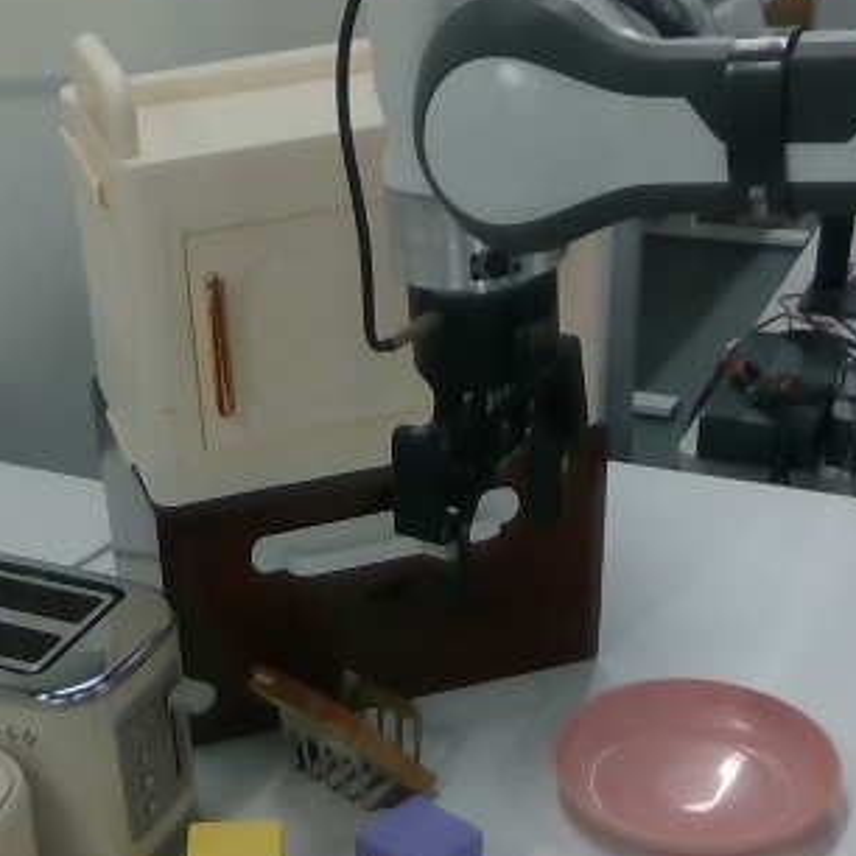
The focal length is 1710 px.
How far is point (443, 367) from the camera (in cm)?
86.1
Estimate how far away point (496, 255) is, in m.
0.81
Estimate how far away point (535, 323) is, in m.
0.85
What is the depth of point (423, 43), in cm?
76.9
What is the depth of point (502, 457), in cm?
90.1
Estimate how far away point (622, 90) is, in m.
0.64
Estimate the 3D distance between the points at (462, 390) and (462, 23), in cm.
21.9
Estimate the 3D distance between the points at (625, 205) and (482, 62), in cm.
7.9
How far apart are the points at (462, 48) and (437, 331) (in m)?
0.20
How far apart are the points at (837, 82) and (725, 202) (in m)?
0.06
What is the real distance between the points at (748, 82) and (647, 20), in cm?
8.1
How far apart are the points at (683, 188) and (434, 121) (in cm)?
10.3
